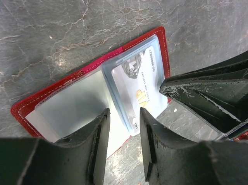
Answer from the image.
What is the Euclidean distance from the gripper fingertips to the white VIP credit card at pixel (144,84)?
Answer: About 37 millimetres
